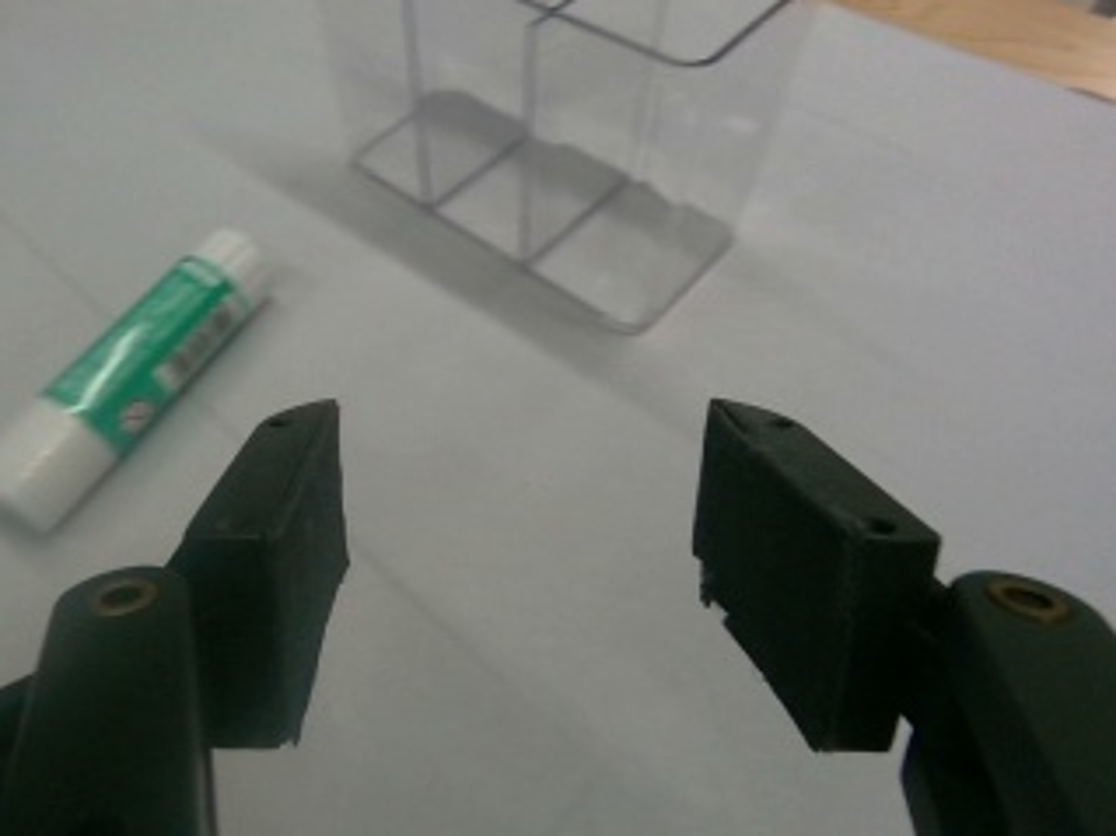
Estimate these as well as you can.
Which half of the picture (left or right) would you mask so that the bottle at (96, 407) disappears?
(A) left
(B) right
A
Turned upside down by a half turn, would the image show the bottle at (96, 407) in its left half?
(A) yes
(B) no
B
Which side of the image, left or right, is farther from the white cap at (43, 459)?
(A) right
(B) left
A
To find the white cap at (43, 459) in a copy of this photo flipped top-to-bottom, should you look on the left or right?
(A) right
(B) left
B
